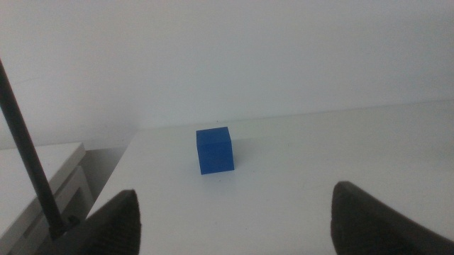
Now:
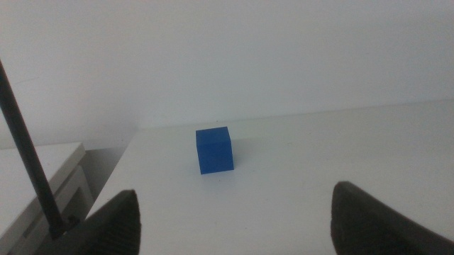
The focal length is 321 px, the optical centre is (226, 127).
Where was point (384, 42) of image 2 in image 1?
[384, 43]
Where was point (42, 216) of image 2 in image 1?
[42, 216]
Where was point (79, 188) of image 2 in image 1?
[79, 188]
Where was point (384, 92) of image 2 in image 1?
[385, 92]
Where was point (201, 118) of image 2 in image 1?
[202, 118]
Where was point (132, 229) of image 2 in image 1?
on the gripper
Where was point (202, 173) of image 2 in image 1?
[202, 173]
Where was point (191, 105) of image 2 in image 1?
[192, 106]
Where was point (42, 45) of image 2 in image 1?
[43, 45]
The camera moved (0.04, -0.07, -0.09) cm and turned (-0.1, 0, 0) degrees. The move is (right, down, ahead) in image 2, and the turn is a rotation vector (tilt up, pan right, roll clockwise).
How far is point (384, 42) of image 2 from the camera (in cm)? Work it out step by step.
Match in image 1: (384, 43)
Lens distortion: small
With the camera's turn undone = (384, 43) rotated by (0.1, 0, 0) degrees = (384, 42)
Shift in x = 384 − 384 = 0 px, too small to triangulate
Depth ≈ 60.0 cm
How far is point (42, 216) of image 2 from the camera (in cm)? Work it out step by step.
Match in image 1: (42, 216)
Lens distortion: small
With the camera's turn undone = (42, 216) rotated by (0.1, 0, 0) degrees = (42, 215)
Shift in y = 215 − 216 = -1 px, too small to triangulate
Depth ≈ 48.3 cm
